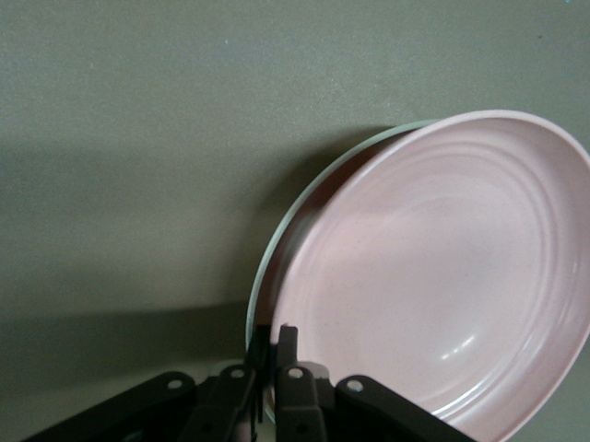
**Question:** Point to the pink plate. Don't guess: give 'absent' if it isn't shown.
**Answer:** (434, 275)

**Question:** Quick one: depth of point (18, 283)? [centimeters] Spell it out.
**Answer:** Fifteen centimetres

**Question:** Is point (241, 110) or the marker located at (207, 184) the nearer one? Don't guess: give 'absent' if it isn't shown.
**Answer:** absent

